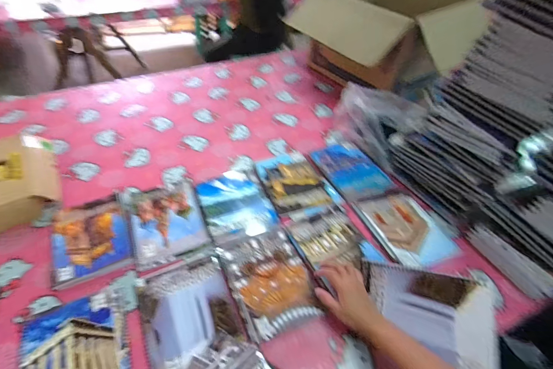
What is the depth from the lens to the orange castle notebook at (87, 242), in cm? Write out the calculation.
Edge pixels: (51, 254), (129, 231)
True span across the line of sight: about 18.1 cm
Span in the image = sqrt((129 - 51)^2 + (254 - 231)^2) = 81 px
Focal length: about 280 px
Depth = focal length * true span / span in the image = 280 * 18.1 / 81 = 62.6 cm
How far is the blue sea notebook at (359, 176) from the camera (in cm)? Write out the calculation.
Edge pixels: (310, 154), (397, 192)
True span across the line of sight: about 26.7 cm
Span in the image = sqrt((397 - 310)^2 + (192 - 154)^2) = 95 px
Depth = focal length * true span / span in the image = 280 * 26.7 / 95 = 78.7 cm
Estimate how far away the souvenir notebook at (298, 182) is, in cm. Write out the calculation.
Edge pixels: (281, 155), (312, 216)
True span across the line of sight: about 18.3 cm
Span in the image = sqrt((312 - 281)^2 + (216 - 155)^2) = 68 px
Depth = focal length * true span / span in the image = 280 * 18.3 / 68 = 75.4 cm
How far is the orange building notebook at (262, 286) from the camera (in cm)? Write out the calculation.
Edge pixels: (244, 238), (284, 332)
True span across the line of sight: about 20.7 cm
Span in the image = sqrt((284 - 244)^2 + (332 - 238)^2) = 102 px
Depth = focal length * true span / span in the image = 280 * 20.7 / 102 = 56.8 cm
